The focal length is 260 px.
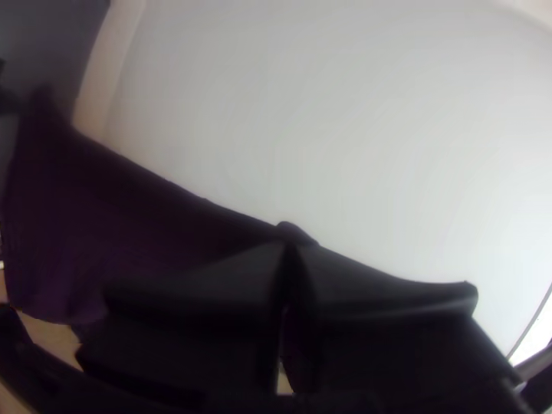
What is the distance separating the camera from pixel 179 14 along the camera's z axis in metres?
0.774

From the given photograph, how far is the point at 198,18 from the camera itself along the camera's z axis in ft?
2.422

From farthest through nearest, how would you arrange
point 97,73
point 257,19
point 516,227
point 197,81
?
point 97,73 > point 197,81 > point 257,19 > point 516,227

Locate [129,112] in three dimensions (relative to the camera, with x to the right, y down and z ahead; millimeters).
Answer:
(-618, -373, 926)

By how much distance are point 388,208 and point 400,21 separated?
19.25 inches

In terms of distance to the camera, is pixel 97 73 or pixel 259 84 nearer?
pixel 259 84

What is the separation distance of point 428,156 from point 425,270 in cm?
28.4

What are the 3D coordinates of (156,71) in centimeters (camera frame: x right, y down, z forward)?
(-47.0, -50.2, 83.9)

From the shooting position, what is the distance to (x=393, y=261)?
0.607 m

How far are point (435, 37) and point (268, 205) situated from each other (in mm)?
636

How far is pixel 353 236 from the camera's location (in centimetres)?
63.8

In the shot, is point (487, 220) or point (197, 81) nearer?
point (487, 220)

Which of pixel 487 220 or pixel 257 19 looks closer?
pixel 487 220

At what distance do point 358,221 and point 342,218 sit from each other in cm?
4.1

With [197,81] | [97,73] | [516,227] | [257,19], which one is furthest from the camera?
[97,73]

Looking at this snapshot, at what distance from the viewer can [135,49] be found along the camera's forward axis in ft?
2.940

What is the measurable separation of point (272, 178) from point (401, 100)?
1.270 feet

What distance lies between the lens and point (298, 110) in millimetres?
643

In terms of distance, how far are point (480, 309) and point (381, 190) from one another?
17.98 inches

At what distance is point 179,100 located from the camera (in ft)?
2.630

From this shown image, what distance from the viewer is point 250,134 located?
0.708 meters

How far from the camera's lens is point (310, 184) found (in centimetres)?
66.0

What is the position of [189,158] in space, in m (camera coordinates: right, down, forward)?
(-0.280, -0.151, 0.808)
